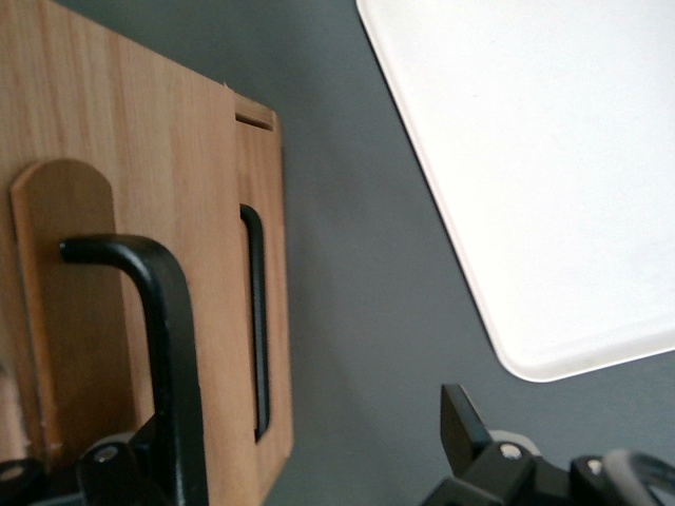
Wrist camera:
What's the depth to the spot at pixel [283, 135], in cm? About 38.0 cm.
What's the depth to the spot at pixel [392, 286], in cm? About 37.9 cm.
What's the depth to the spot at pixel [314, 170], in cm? About 37.8 cm.
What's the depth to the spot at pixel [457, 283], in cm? About 36.4 cm.
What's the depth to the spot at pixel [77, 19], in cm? About 14.4 cm.
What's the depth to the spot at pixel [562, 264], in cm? About 34.2 cm.
